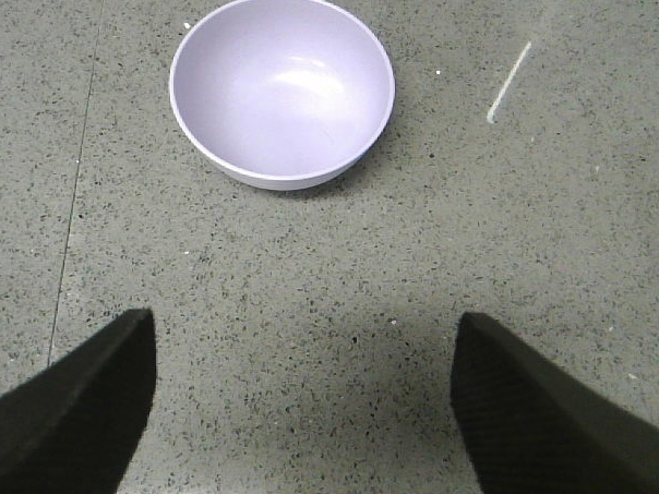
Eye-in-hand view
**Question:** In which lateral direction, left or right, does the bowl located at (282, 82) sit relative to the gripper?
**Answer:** left

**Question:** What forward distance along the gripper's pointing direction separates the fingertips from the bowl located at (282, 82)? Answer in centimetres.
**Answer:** 28.1

